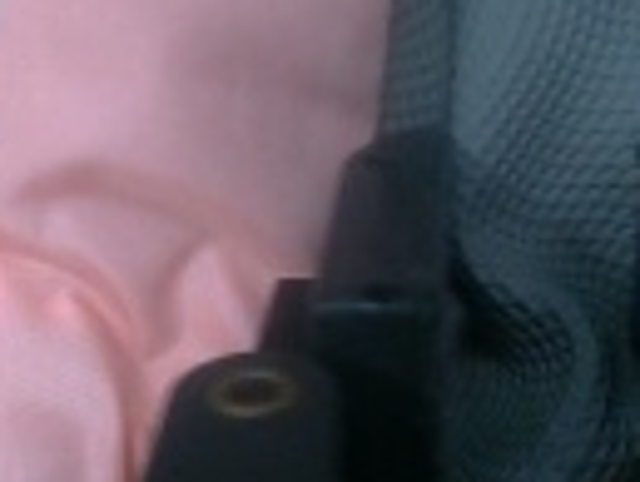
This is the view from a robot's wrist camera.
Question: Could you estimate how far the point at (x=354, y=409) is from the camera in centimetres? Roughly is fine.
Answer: 7

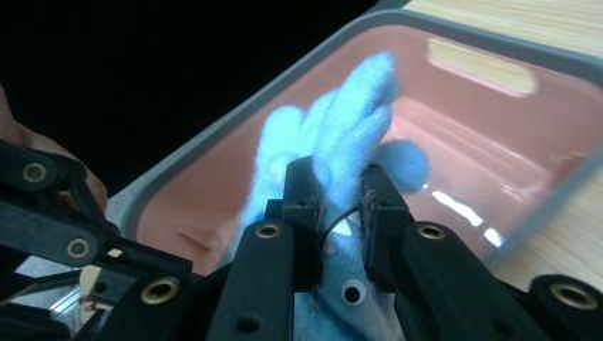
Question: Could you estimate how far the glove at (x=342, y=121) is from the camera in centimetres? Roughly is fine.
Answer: 9

